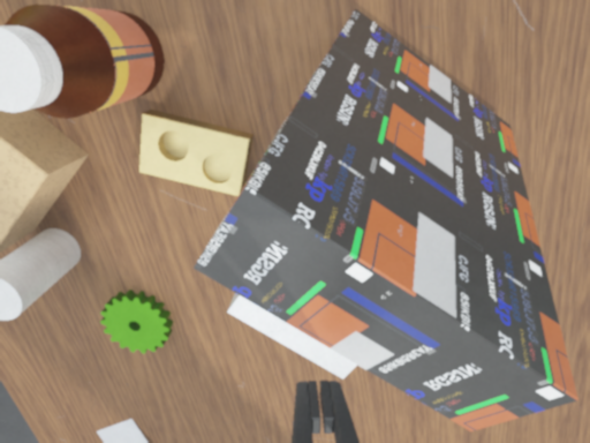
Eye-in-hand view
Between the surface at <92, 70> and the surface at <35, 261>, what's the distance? 6in.
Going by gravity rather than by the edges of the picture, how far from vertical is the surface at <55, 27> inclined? 28 deg.
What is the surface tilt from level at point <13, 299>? 1 deg.
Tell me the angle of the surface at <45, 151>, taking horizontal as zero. 90 deg.
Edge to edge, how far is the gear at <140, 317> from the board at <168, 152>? 4in.
